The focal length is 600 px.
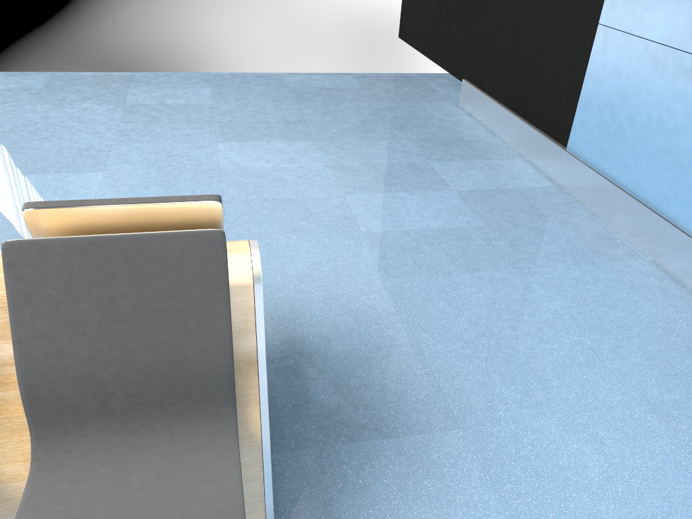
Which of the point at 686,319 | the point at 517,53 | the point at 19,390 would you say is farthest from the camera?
the point at 517,53

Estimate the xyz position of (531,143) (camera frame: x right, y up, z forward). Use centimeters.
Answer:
(136, 85, 440)

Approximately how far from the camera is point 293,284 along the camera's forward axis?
2868 millimetres

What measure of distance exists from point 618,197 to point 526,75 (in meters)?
2.02

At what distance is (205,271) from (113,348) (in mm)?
278

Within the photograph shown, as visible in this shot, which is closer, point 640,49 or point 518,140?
point 640,49

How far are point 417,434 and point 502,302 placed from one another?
38.4 inches

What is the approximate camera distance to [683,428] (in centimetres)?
219

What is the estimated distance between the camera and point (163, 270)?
1.41 meters

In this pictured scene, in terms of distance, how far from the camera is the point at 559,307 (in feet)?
9.27

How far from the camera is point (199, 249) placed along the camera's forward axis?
1.42 metres

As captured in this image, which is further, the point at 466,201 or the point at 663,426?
the point at 466,201

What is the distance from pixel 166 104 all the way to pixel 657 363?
4.27 metres

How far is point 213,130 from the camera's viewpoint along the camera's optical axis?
184 inches

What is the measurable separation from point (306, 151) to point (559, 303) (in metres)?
2.24

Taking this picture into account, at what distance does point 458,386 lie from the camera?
2317 mm

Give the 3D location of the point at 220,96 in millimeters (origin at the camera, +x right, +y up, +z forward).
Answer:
(-1136, 1472, 5428)

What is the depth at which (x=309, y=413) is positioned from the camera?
2153 millimetres

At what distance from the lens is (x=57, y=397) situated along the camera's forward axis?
1416 millimetres

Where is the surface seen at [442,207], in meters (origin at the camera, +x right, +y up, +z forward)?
(0.59, 0.32, 3.69)

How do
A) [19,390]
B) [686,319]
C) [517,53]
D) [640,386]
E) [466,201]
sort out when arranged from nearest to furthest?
1. [19,390]
2. [640,386]
3. [686,319]
4. [466,201]
5. [517,53]

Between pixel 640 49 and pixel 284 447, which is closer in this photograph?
pixel 284 447

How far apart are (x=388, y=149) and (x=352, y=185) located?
0.75 meters
